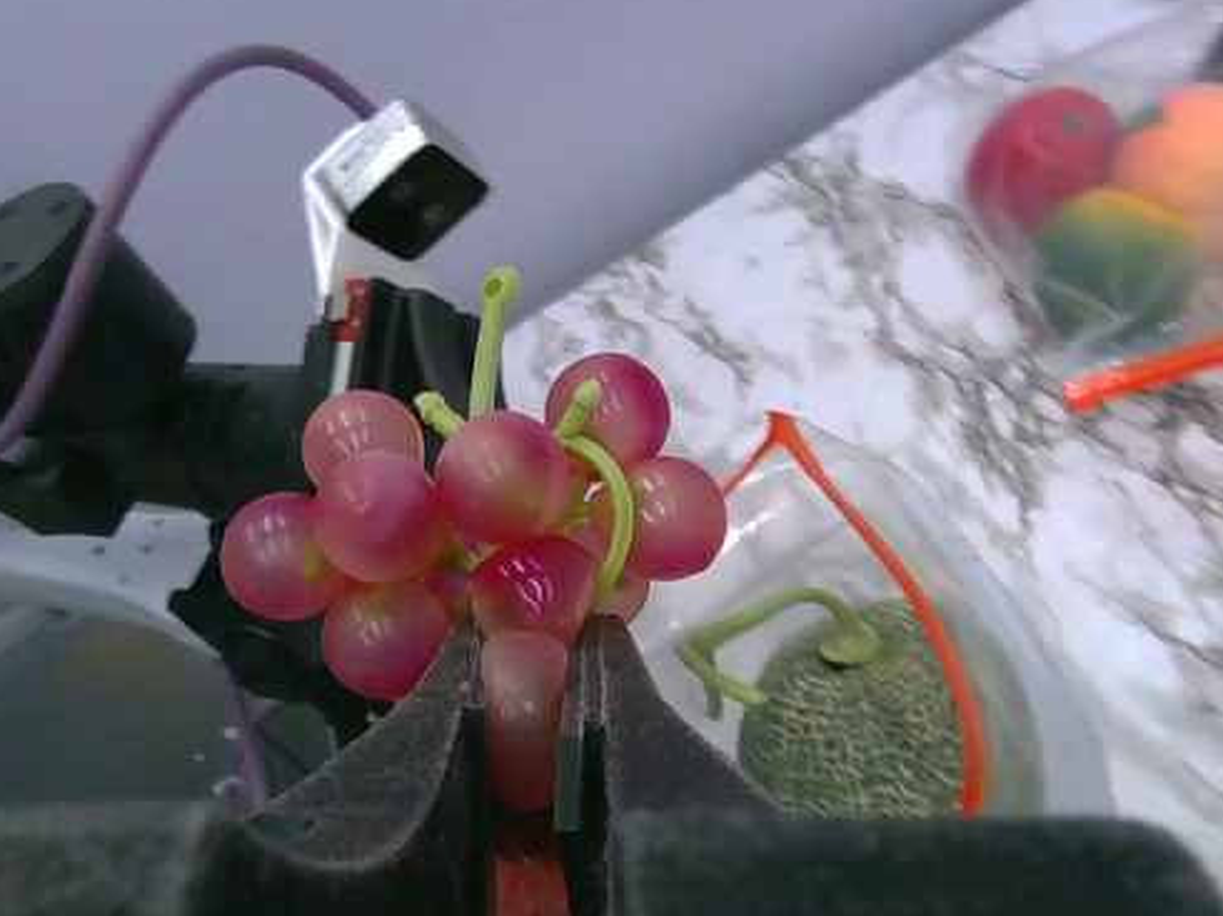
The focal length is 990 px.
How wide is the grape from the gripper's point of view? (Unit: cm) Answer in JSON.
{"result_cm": 1.9}

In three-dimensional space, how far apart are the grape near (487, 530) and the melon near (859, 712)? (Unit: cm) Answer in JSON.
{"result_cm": 22.2}

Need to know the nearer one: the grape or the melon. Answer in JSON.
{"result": "grape"}

